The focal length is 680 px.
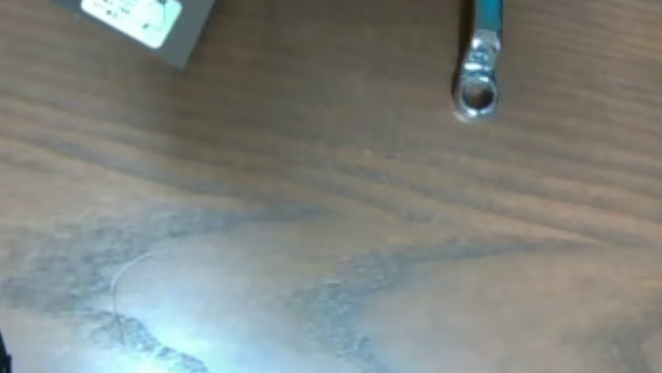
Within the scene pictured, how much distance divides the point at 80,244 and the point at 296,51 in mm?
100

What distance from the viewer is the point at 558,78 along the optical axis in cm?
25.0

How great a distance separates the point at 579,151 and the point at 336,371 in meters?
0.120

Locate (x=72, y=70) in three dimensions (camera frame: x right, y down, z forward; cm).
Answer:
(-8.9, -4.0, 23.2)

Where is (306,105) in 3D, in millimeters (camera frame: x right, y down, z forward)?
(-9, -29, 241)

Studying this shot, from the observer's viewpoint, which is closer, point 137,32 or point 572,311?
point 137,32

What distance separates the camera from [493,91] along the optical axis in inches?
9.50

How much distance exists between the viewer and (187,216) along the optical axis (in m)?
0.239

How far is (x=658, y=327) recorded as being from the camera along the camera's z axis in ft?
0.848

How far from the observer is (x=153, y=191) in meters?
0.237

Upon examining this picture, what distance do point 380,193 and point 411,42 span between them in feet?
0.183

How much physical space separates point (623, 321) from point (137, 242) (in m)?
0.179

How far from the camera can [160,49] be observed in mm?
229

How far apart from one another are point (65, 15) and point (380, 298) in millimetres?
148

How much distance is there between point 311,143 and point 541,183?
0.284 feet

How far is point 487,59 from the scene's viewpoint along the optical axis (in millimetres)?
237

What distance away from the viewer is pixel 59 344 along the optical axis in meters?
0.237

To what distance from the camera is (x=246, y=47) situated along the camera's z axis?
0.781ft

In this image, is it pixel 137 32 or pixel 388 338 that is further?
pixel 388 338

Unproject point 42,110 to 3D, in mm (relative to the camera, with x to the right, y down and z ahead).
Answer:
(-99, -26, 232)
